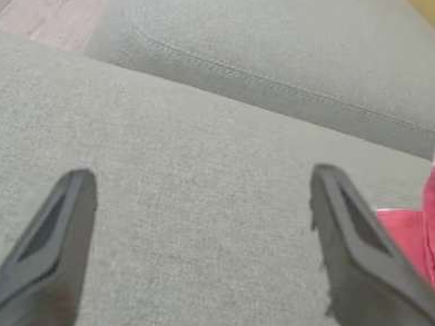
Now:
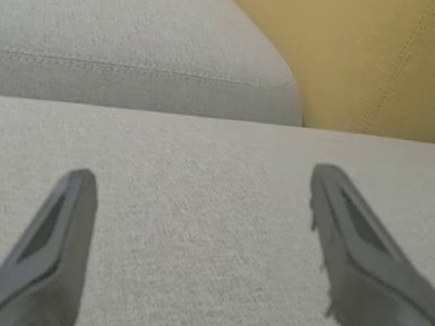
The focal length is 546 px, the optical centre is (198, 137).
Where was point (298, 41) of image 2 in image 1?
out of view
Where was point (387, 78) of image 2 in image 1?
out of view
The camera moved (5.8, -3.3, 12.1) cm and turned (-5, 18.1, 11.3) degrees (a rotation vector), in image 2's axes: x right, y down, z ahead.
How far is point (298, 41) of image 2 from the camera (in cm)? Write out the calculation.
Same point in image 1: out of view, so can't triangulate
Estimated depth ≈ 71.1 cm
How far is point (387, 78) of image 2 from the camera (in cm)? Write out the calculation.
Same point in image 1: out of view, so can't triangulate
Estimated depth ≈ 60.7 cm
